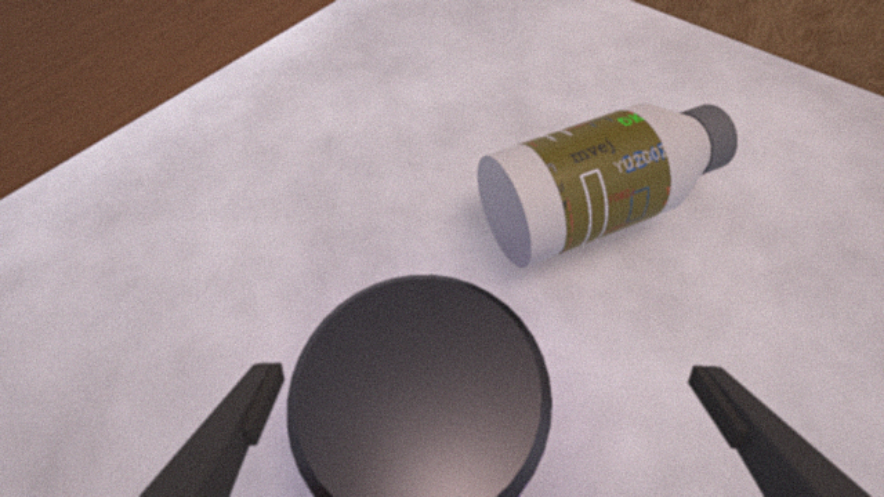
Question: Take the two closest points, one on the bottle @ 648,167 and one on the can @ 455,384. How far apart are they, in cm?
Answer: 2.4

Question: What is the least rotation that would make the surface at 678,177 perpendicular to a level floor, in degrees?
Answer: 31

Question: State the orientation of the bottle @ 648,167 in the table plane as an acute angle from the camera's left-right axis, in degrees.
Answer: 23

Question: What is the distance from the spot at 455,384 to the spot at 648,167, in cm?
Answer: 11.1

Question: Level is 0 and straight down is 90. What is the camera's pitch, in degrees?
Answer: 58

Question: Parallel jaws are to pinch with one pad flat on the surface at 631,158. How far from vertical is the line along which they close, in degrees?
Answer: 26

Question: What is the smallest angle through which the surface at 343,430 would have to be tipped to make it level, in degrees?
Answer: 0

